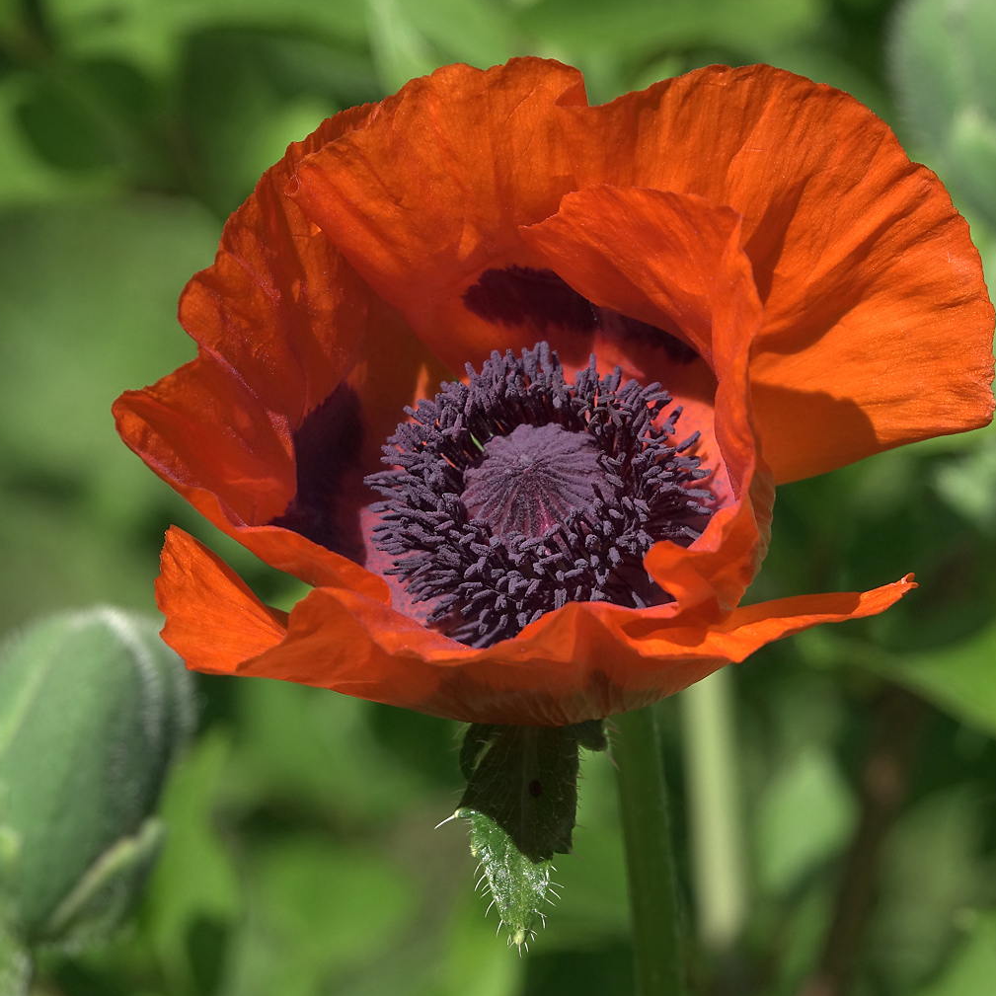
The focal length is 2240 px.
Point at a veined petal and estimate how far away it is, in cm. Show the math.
Pixel: (460, 673)
Endpoints: (167, 632), (893, 601)
Span in the image = √((893 − 167)² + (632 − 601)²) = 727 px
True span ≈ 8.7 cm
Depth = focal length × true span / span in the image = 2240 × 8.7 / 727 = 26.8 cm
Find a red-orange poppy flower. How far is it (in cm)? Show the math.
Pixel: (573, 266)
Endpoints: (167, 543), (953, 214)
Span in the image = √((953 − 167)² + (543 − 214)²) = 852 px
True span ≈ 11.0 cm
Depth = focal length × true span / span in the image = 2240 × 11.0 / 852 = 28.9 cm
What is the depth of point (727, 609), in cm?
27.3
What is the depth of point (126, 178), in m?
0.401
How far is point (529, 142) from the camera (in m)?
0.287
